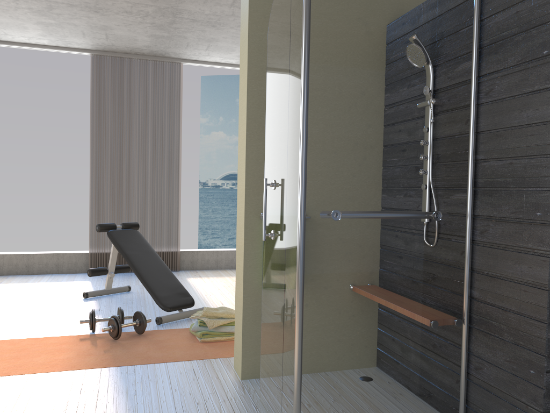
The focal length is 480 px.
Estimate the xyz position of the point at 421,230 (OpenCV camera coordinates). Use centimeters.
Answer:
(65, 11, 210)

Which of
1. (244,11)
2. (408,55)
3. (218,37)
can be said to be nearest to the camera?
(408,55)

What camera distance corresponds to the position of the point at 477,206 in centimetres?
217

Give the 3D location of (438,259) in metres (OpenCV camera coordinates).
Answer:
(0.73, 0.24, 2.14)

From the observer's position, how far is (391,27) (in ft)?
6.63

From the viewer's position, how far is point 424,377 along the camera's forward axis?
2.14 metres

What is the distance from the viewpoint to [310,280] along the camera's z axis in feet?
6.42

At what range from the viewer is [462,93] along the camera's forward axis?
2.14 metres

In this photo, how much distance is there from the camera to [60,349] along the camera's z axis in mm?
3208

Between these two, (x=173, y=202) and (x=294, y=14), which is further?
(x=173, y=202)

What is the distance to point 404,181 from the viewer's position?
2.07 metres

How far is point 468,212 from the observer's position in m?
2.17

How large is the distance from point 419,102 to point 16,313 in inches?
148

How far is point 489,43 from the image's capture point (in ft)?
6.92

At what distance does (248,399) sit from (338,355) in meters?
0.76

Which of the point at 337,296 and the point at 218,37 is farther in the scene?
the point at 218,37

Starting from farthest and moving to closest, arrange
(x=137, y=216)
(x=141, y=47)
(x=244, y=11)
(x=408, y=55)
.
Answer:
1. (x=137, y=216)
2. (x=141, y=47)
3. (x=244, y=11)
4. (x=408, y=55)

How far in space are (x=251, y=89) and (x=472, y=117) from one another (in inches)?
47.4

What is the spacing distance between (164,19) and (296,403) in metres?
3.99

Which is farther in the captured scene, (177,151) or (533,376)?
(177,151)

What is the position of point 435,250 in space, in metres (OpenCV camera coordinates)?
(0.72, 0.20, 2.13)

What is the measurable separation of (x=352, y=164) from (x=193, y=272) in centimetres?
462

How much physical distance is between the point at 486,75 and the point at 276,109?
96 centimetres
